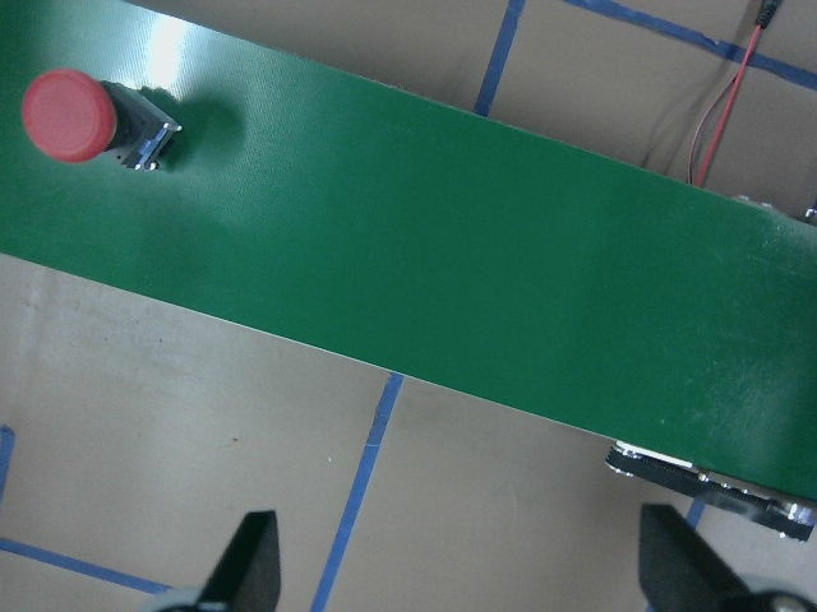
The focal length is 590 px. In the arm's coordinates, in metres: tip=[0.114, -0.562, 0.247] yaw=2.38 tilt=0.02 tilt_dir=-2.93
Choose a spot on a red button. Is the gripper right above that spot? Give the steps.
Red button: pixel (69, 115)
Spot straight below the gripper: (428, 379)
Error right in the image ≈ -0.164 m
Error up in the image ≈ 0.138 m
Image right, in the arm's axes = (cos(yaw), sin(yaw)) = (cos(2.38), sin(2.38)) = (-0.724, 0.690)
Image up, in the arm's axes = (-sin(yaw), cos(yaw)) = (-0.690, -0.724)
Move = error right × image right + error up × image up = -0.164 × (-0.724, 0.690) + 0.138 × (-0.690, -0.724) = (0.024, -0.213) m
Target = tip + move = (0.114, -0.562) + (0.024, -0.213) = (0.138, -0.775) m
Length of the move = √(0.024² + (-0.213)²) = 0.214 m
Lined up (within 0.02 m)? 0.214 ≥ 0.02, so no
